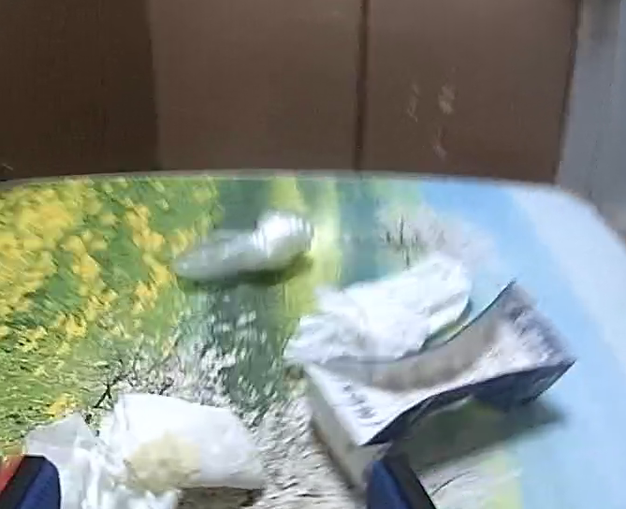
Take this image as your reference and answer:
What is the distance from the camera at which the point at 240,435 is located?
0.748 ft

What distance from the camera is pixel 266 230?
364mm

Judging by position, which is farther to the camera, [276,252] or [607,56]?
[607,56]

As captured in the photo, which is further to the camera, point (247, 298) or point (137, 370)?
point (247, 298)

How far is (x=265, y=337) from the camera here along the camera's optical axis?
31.9 centimetres

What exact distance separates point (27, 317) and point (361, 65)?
96.3 centimetres

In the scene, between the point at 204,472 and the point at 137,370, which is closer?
the point at 204,472

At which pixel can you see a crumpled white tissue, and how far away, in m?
[386, 309], 0.313 m

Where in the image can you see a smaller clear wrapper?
[245, 248]

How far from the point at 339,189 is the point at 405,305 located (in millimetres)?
204

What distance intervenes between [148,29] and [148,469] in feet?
3.64

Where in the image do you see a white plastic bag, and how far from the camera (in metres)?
(149, 468), 0.183 metres

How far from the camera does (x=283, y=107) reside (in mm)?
1189

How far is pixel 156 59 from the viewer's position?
3.767ft

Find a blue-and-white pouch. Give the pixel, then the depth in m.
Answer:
(438, 374), 0.249 m

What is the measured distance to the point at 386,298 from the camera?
12.69 inches

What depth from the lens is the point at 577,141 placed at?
109.9cm

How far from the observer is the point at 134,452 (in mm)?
185

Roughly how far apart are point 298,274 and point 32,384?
182mm

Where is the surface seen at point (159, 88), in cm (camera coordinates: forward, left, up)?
(118.0, 32.0, 36.5)

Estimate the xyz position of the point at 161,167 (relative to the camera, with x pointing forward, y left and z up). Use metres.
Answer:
(1.269, 0.339, 0.201)
